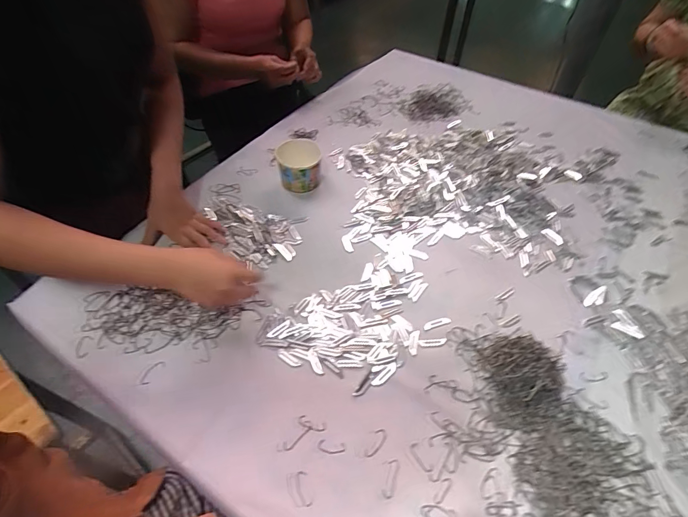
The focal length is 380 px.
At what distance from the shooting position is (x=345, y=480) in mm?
443

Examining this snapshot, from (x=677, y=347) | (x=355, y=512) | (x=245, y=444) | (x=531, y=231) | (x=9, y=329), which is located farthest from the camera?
(x=9, y=329)

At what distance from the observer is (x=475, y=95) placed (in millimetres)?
1055

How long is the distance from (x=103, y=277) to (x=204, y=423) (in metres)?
0.218

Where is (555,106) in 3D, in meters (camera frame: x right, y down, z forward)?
(0.568, -0.409, 1.022)

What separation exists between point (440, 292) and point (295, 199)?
338 mm

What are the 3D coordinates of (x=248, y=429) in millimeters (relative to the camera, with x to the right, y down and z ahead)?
(-121, 215, 479)

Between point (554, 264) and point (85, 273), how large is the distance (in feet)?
2.313

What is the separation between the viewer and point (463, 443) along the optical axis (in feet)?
1.545

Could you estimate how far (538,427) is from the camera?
1.574 feet

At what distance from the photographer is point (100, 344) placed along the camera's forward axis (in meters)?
0.544

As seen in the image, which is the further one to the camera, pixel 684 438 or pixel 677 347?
pixel 677 347

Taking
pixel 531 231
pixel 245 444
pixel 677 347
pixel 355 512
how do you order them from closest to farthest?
pixel 355 512 < pixel 245 444 < pixel 677 347 < pixel 531 231

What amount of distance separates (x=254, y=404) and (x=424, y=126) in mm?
755

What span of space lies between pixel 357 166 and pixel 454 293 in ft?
1.185

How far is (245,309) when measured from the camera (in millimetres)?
590

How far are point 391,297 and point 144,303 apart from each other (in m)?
0.386

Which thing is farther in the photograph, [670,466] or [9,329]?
[9,329]

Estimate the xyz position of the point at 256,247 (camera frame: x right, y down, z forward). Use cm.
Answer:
(-15.2, -1.9, 66.1)

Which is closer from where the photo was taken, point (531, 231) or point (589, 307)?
point (589, 307)

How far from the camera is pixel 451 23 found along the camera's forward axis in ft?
5.365

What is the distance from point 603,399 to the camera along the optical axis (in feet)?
1.683

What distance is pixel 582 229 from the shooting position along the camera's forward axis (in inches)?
28.70
